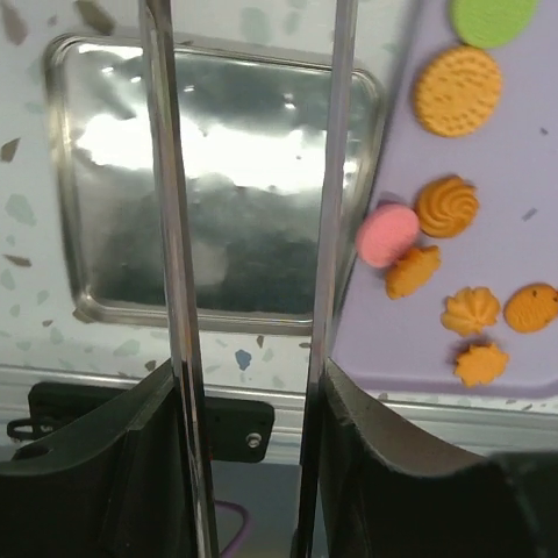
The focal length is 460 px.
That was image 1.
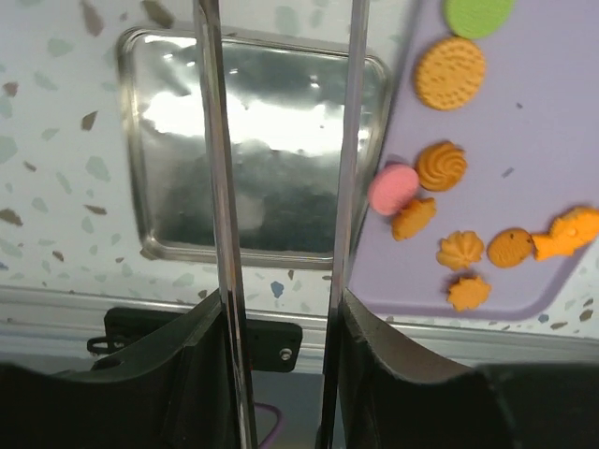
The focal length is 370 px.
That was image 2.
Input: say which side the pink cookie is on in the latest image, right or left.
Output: right
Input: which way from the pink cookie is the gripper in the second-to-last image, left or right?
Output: left
